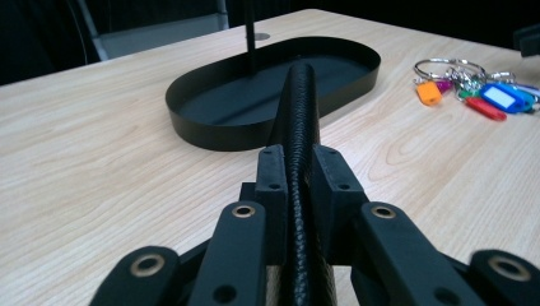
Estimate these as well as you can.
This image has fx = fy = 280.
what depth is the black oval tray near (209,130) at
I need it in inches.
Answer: 10.1 inches
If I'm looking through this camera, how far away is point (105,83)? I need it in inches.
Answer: 15.7 inches
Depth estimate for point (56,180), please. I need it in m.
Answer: 0.245 metres
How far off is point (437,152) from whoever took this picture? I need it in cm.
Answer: 26.3 centimetres
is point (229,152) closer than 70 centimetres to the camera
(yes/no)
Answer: Yes
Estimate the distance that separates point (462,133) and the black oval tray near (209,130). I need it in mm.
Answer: 258 millimetres
